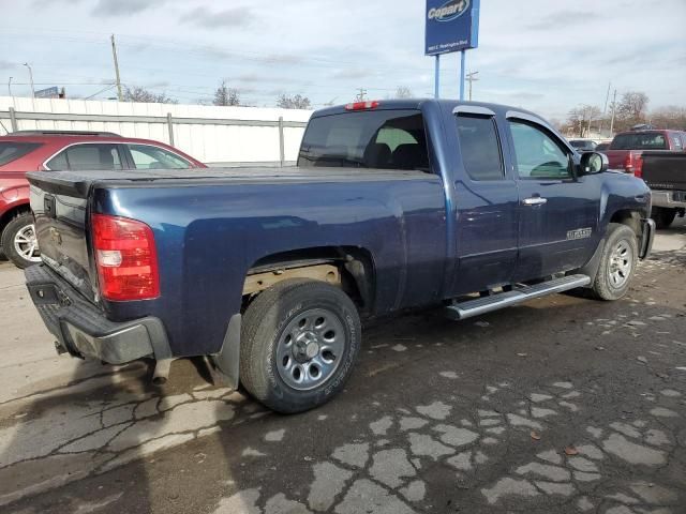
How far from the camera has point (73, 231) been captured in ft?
9.95

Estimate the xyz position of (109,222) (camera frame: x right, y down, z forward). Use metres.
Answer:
(-1.11, -0.17, 2.55)

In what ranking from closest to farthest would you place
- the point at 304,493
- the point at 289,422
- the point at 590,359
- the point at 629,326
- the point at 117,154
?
1. the point at 304,493
2. the point at 289,422
3. the point at 590,359
4. the point at 629,326
5. the point at 117,154

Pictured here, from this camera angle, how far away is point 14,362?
4.14 meters

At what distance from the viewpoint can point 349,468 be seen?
109 inches

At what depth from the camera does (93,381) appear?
12.5 feet

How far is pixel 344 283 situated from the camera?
383 centimetres

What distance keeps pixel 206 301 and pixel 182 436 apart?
864 mm

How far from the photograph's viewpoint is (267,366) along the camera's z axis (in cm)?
312

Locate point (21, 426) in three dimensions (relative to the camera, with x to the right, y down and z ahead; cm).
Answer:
(-192, 101, 321)

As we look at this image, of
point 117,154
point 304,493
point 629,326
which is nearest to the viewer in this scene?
point 304,493

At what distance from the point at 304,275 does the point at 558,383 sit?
1.95m

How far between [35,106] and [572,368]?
21368 mm

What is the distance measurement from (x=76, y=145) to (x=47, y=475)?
5537 millimetres

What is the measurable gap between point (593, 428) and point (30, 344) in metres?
4.33

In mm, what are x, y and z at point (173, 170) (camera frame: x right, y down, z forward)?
(-1218, -619, 3848)

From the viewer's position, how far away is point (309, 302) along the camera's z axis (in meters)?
3.22

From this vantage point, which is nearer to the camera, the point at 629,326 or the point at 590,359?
the point at 590,359

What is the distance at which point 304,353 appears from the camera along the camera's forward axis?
3.33m

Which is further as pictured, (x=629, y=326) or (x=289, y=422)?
(x=629, y=326)

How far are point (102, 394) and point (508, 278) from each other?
321 cm

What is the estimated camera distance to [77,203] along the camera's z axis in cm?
288

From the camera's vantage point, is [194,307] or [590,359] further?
[590,359]
